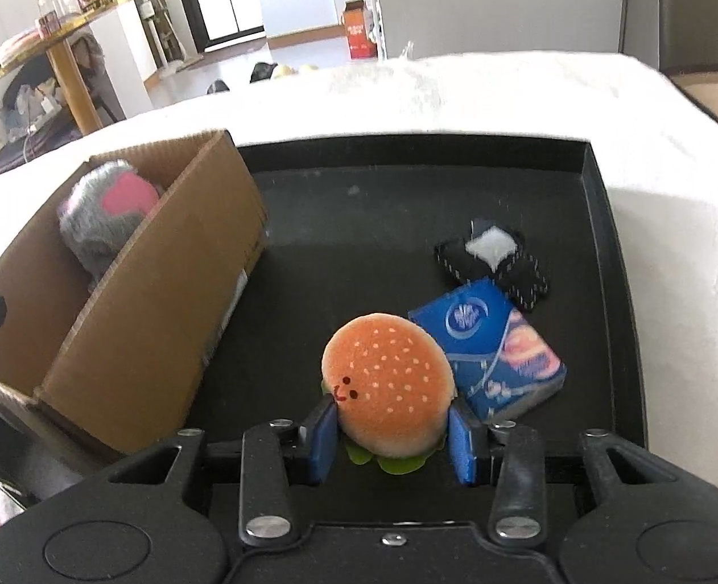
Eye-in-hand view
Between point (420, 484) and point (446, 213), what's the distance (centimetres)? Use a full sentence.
The distance of point (420, 484) from point (446, 213) is about 18.0 cm.
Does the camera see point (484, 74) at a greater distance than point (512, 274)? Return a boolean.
true
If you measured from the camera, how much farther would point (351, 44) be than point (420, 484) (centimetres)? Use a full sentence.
Point (351, 44) sits deeper in the scene than point (420, 484), by 159.1 cm.
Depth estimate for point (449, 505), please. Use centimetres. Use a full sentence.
The distance from the camera to point (449, 505) is 15.7 cm.
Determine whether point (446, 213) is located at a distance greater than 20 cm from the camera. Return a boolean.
true
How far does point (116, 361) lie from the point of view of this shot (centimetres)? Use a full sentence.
The depth of point (116, 361) is 15.7 cm.
